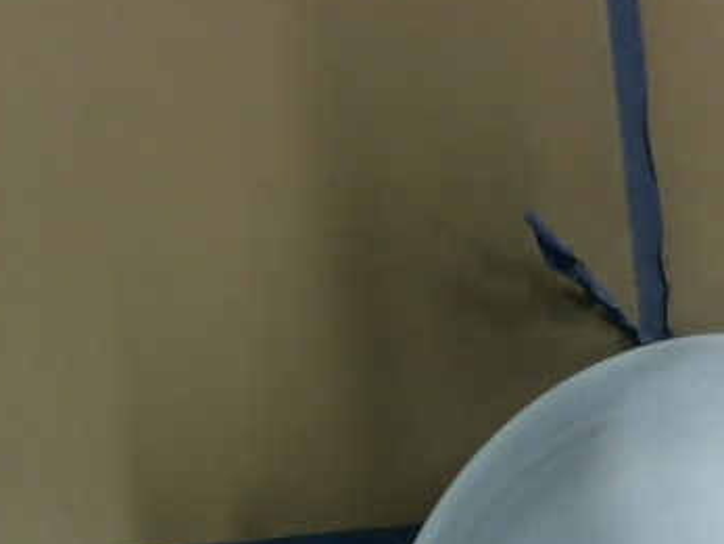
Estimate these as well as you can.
- How much distance separates the camera from the surface at (234, 294)?
- 0.239 m
- how far away is the surface at (409, 394) from the camera in this shot
- 0.247 m
- Looking at this photo, what's the depth of the surface at (23, 32)?
- 0.236 m
- Now find how far the surface at (117, 399) is from the surface at (234, 294).
- 0.039 m
- Can you tell how far the surface at (230, 207) is from the camera?
- 0.242 m
